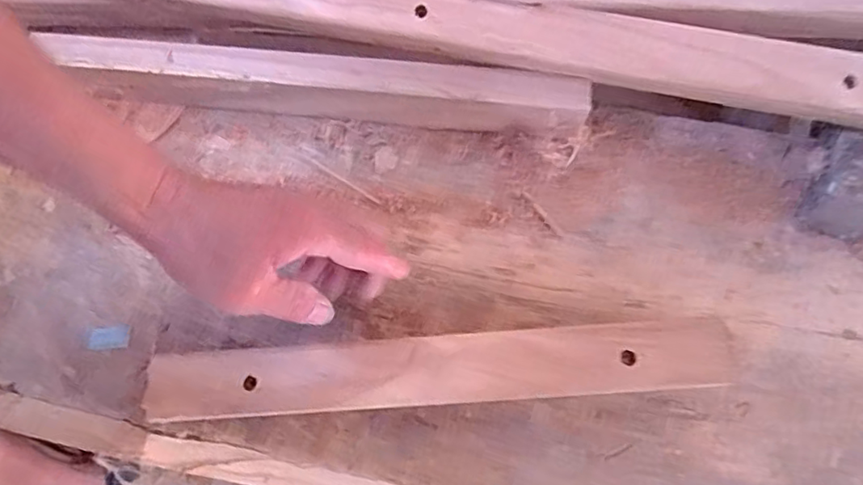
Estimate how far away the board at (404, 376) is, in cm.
38.2
